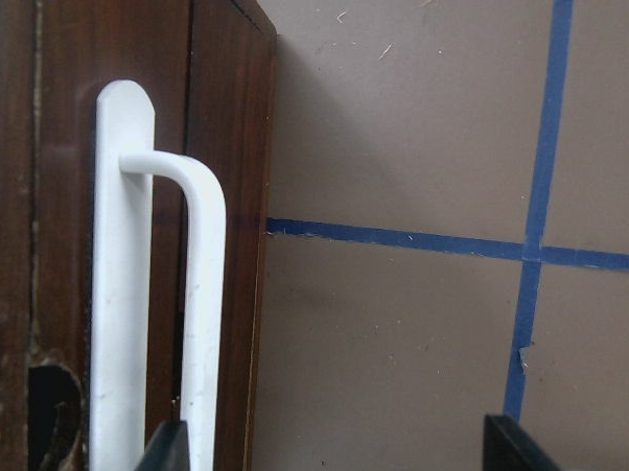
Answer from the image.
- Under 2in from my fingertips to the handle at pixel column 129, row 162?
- no
